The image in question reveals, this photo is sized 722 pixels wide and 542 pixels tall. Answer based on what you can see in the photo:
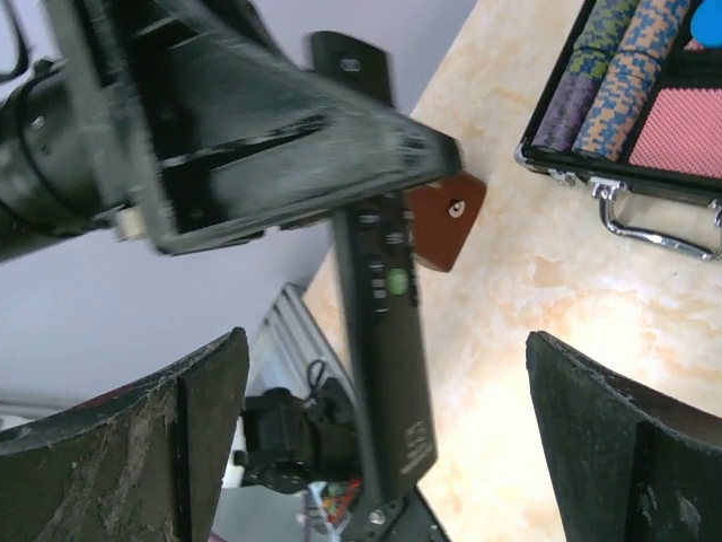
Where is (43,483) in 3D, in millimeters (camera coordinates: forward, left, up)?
(65, 41, -27)

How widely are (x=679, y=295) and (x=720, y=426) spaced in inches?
12.39

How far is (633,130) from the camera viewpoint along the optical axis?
0.376 meters

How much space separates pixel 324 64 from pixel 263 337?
2.198ft

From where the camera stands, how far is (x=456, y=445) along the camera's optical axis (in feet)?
1.495

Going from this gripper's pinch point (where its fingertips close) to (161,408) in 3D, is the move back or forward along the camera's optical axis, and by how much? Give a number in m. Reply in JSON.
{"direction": "back", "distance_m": 0.053}

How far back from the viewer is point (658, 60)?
1.217 feet

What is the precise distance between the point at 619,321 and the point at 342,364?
35.1cm

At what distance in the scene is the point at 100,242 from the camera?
63.4cm

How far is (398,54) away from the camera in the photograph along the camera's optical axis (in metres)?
0.667

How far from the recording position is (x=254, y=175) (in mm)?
145

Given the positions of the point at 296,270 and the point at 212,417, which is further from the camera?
the point at 296,270

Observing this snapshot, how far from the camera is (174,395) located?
0.101m

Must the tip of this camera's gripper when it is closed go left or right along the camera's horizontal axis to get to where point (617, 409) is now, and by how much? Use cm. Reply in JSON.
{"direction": "right", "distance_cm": 3.9}

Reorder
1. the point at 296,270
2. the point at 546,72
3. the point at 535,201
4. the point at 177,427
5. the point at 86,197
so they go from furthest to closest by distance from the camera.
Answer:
the point at 296,270 → the point at 546,72 → the point at 535,201 → the point at 86,197 → the point at 177,427

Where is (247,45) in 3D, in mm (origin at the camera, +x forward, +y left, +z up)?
(138, 31, 63)

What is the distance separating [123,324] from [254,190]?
64.0cm

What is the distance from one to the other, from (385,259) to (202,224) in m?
0.059

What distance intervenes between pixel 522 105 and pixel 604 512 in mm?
492

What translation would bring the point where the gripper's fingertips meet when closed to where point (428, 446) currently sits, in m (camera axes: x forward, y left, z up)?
(0.024, -0.016, -0.041)

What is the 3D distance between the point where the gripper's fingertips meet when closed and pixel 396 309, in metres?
0.022

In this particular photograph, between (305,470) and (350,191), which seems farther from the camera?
(305,470)

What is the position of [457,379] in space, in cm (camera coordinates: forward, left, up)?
(47.6, -9.6, -10.8)

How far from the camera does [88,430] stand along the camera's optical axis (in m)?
0.079

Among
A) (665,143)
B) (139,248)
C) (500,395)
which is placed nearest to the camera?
(665,143)

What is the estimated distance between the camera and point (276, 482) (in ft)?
1.514

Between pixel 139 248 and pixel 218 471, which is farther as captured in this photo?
pixel 139 248
